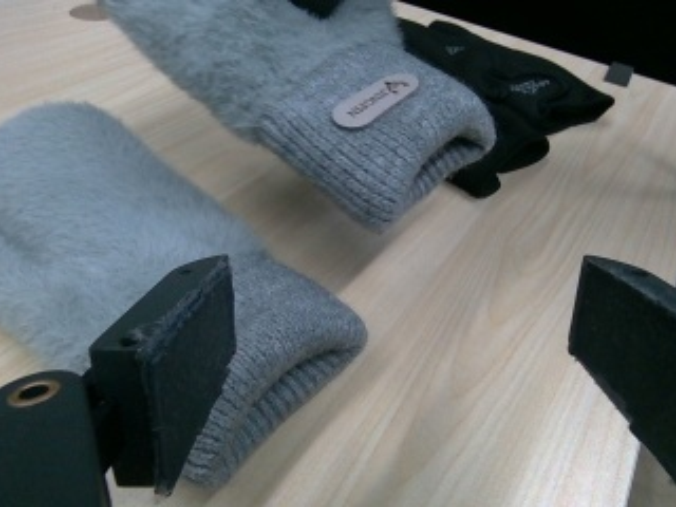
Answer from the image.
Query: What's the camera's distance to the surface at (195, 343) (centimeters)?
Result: It's about 7.8 cm away.
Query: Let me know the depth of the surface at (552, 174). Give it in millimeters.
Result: It's roughly 288 mm from the lens.
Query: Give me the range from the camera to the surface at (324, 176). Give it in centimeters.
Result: About 16.7 cm.
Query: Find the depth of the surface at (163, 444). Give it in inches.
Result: Somewhere near 2.7 in.
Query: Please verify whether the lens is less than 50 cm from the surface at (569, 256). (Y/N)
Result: Y
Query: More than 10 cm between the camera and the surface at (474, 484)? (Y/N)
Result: Y
